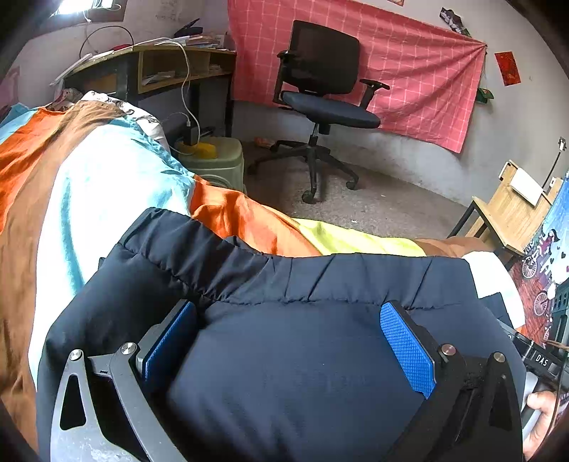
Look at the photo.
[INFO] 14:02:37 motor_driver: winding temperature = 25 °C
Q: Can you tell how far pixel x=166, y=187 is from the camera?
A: 0.216 m
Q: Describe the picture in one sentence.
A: A gripper's two jaws with blue pads are at a dark, puffy piece of fabric on a colourful bedspread, with a desk, a wheeled chair and a hanging cloth in the room behind.
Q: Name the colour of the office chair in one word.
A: Black
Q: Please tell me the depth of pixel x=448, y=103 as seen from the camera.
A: 1.044 m
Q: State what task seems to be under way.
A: A gripper seems to be handling a dark, padded piece of fabric on a bed.
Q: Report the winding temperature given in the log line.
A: 25 °C
